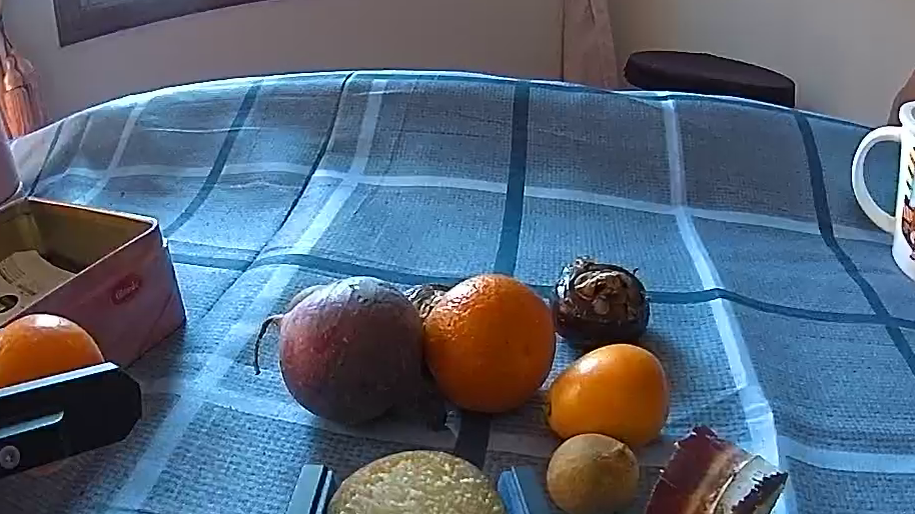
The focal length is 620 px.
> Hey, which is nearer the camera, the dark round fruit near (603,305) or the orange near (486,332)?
orange
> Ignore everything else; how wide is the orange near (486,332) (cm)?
4.5
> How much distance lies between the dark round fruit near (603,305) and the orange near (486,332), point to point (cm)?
6.5
